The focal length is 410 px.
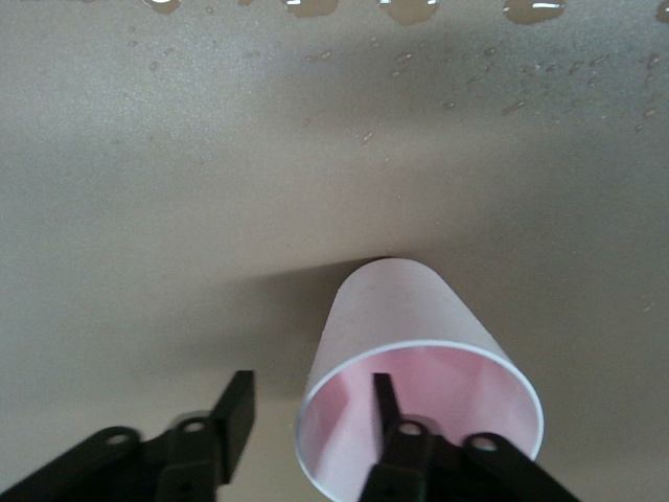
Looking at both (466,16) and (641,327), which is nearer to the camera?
(466,16)

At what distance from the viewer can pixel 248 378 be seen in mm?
157

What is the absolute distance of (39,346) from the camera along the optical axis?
214mm

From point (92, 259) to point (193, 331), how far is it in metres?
0.06

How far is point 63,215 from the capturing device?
0.610 ft

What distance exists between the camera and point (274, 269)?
19.6cm

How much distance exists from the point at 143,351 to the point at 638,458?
295mm

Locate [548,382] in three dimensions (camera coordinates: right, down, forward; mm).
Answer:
(116, 70, 222)

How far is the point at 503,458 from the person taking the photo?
10.3 cm

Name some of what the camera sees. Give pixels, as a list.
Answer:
- pink cup [401, 356]

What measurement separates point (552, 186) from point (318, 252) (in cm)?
11.0

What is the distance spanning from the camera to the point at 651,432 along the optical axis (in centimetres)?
23.5

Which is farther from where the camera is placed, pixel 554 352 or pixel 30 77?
pixel 554 352

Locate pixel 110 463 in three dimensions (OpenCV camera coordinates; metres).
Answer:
(-0.057, 0.053, 0.101)

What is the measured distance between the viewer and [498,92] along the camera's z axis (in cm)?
16.4

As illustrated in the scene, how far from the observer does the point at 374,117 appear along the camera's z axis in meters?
0.17

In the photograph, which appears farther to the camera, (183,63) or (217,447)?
(183,63)

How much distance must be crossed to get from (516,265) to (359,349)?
115mm
